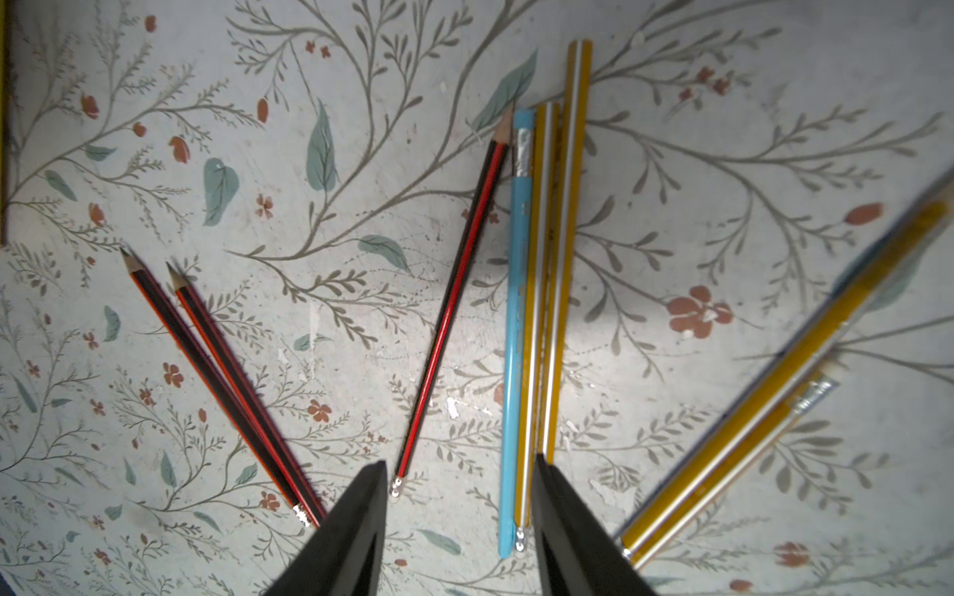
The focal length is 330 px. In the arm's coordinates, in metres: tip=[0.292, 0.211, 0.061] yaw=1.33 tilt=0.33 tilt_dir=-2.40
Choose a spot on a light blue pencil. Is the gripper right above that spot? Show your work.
Light blue pencil: at (516, 335)
Where the gripper would land: (499, 379)
Gap right in the image ≈ 0.007 m
Gap up in the image ≈ 0.021 m
Image right, in the arm's axes = (cos(yaw), sin(yaw)) = (cos(1.33), sin(1.33)) = (0.238, 0.971)
Image up, in the arm's axes = (-sin(yaw), cos(yaw)) = (-0.971, 0.238)
Move = gap right × image right + gap up × image up = 0.007 × (0.238, 0.971) + 0.021 × (-0.971, 0.238) = (-0.019, 0.012) m
Target = tip + move = (0.292, 0.211) + (-0.019, 0.012) = (0.273, 0.223) m
Distance to move = √((-0.019)² + 0.012²) = 0.022 m
Lined up (within 0.02 m)? 0.022 ≥ 0.02, so no
